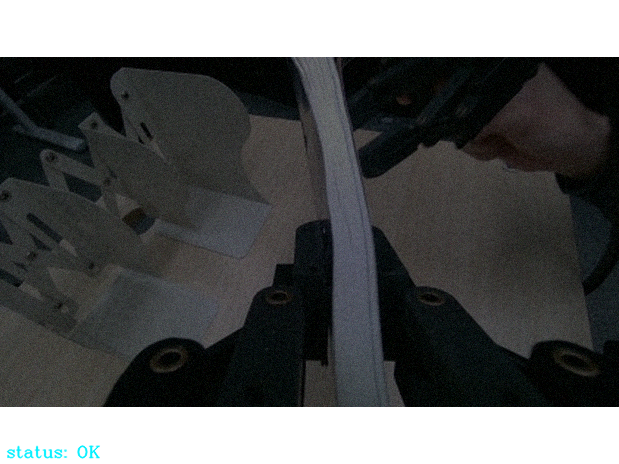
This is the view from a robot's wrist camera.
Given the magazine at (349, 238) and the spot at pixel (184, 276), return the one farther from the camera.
spot at pixel (184, 276)
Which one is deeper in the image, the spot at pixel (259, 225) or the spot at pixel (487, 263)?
spot at pixel (259, 225)
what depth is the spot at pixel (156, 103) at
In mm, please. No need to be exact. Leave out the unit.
342
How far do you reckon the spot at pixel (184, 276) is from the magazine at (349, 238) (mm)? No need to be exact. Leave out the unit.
335
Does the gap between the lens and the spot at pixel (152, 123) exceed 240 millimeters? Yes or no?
Yes.
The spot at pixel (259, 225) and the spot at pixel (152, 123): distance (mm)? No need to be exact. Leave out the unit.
170
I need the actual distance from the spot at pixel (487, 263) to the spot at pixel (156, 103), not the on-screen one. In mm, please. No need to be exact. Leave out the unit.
398
